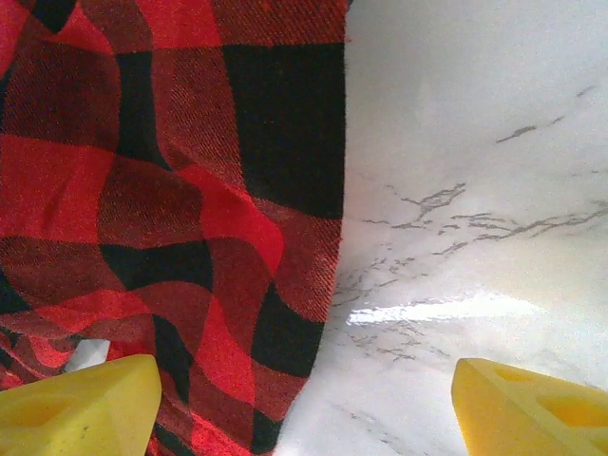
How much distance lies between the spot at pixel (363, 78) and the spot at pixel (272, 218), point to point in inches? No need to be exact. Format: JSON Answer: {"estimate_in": 2}
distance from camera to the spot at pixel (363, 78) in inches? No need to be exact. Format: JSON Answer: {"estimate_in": 4}
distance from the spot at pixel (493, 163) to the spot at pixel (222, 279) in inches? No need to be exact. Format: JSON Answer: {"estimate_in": 4}
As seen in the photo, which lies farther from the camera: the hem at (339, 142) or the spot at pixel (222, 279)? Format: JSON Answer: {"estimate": "spot at pixel (222, 279)"}
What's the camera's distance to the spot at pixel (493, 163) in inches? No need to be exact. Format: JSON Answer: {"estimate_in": 4}
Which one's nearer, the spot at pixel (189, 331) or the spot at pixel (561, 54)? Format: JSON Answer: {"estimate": "spot at pixel (561, 54)"}
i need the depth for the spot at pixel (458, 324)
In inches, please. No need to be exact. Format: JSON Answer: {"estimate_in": 5}
